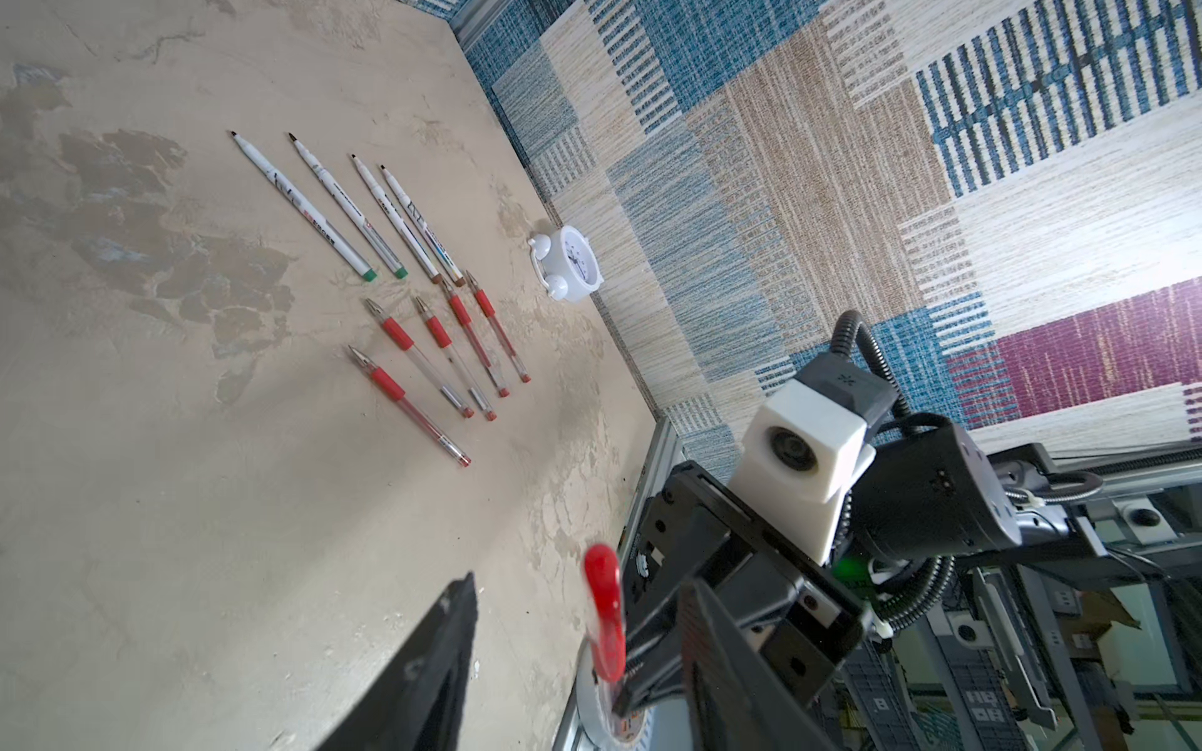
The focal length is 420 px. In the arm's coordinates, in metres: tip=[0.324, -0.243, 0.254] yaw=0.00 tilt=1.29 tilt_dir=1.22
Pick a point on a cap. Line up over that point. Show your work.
Cap: at (603, 604)
Spot straight below the gripper: (208, 668)
Error right in the picture ≈ 0.011 m
Error up in the picture ≈ 0.001 m
Picture right, in the arm's axes = (cos(yaw), sin(yaw)) = (cos(0.00), sin(0.00)) = (1.000, 0.000)
Picture up, in the arm's axes = (-sin(yaw), cos(yaw)) = (0.000, 1.000)
Move = error right * picture right + error up * picture up = 0.011 * (1.000, 0.000) + 0.001 * (0.000, 1.000) = (0.011, 0.001) m
Goal = tip + move = (0.324, -0.243) + (0.011, 0.001) = (0.335, -0.242) m
Distance to move = sqrt(0.011^2 + 0.001^2) = 0.011 m
Lined up before moving (within 0.02 m)? 0.011 < 0.02, so yes
